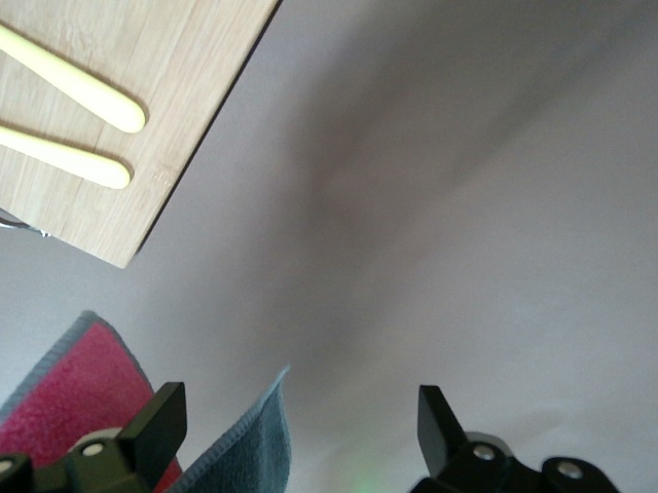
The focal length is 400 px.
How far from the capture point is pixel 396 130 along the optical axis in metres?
0.273

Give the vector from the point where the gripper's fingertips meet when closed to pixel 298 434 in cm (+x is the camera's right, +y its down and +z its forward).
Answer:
(-3.1, 18.0, 34.3)

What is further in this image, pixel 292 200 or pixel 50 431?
pixel 292 200

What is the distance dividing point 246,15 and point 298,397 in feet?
1.264

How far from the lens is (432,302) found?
0.368 meters

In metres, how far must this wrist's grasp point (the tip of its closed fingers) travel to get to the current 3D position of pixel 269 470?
0.051

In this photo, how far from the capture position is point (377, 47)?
0.794 feet

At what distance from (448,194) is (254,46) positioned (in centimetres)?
17.0

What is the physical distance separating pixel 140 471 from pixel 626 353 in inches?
18.46

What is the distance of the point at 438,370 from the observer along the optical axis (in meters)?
0.427

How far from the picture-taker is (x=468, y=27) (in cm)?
23.5

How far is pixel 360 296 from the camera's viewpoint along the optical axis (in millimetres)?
364

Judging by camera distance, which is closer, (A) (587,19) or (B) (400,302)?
(A) (587,19)

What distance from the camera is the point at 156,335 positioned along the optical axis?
0.398m

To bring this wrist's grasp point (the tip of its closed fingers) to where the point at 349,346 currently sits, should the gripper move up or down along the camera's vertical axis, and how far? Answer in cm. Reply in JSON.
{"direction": "down", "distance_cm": 4.1}

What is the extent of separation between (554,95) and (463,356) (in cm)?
26.5

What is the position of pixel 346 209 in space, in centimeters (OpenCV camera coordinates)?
(1.2, -3.0, 31.0)

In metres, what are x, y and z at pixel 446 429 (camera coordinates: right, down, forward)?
(0.034, 0.053, 0.116)

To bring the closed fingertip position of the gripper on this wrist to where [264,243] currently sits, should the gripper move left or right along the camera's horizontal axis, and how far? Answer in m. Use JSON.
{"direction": "left", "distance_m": 0.045}

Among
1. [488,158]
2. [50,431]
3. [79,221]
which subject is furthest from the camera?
[79,221]

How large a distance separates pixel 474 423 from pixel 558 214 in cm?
30.4

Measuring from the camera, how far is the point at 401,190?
0.300 m

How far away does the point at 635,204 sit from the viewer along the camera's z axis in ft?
0.999

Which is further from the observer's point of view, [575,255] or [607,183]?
[575,255]

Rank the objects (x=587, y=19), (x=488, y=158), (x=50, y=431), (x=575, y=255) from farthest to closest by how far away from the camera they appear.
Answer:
(x=575, y=255)
(x=488, y=158)
(x=587, y=19)
(x=50, y=431)

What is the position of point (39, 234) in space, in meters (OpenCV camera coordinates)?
(-0.242, -0.011, 0.327)

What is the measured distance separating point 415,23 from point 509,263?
0.682ft
